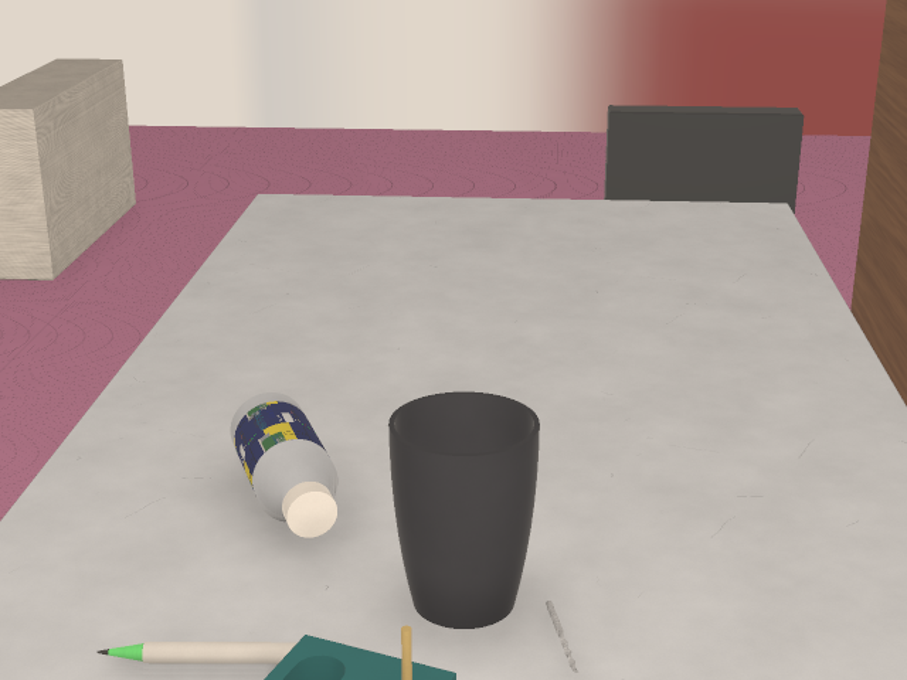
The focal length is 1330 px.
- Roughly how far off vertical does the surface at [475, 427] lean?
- About 2 deg.
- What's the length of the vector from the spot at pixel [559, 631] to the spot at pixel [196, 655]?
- About 0.187 m.
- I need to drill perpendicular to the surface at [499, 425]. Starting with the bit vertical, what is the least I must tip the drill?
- About 88 deg.
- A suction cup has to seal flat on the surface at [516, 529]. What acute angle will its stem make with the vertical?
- About 84 deg.
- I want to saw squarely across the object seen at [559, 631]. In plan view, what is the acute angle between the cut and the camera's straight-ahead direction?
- About 81 deg.
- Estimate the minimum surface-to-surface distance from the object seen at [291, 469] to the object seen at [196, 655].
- About 0.098 m.
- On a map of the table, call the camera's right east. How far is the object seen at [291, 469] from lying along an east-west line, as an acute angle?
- About 71 deg.
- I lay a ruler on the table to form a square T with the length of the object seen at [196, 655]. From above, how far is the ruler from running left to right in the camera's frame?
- About 89 deg.
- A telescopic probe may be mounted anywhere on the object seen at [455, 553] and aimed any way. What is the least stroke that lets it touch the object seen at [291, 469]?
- About 0.058 m.
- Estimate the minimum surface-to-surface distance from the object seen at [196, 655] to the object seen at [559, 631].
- About 0.115 m.
